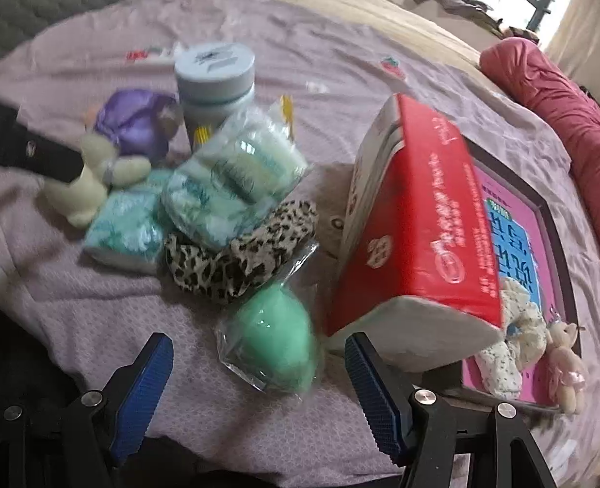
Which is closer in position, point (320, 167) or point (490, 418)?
point (490, 418)

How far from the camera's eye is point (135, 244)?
149mm

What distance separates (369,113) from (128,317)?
1.107 feet

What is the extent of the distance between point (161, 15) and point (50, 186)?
0.49 meters

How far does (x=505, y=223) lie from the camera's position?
30.6cm

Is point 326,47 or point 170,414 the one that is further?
point 326,47

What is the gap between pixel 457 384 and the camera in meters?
0.15

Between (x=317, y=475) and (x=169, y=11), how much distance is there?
2.340ft

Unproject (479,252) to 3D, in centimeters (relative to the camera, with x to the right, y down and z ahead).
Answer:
(9.3, 0.3, 13.4)

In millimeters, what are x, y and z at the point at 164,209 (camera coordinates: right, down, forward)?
(-79, -21, 163)

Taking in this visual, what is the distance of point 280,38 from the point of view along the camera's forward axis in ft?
1.39

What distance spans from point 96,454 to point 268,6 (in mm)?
743

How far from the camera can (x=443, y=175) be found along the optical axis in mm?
159

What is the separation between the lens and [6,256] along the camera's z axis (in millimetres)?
136

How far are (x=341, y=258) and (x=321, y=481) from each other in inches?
5.78

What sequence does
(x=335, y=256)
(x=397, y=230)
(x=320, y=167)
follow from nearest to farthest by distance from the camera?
(x=397, y=230) → (x=335, y=256) → (x=320, y=167)

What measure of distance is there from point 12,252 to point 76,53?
0.35m

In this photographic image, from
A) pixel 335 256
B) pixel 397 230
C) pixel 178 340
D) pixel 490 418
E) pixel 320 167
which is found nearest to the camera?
pixel 490 418

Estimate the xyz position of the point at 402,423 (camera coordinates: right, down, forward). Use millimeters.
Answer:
(29, 47, 67)

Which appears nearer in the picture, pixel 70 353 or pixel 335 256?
pixel 70 353

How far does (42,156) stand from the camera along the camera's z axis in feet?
0.29

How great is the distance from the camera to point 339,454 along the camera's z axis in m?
0.15

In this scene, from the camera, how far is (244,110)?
0.511 ft
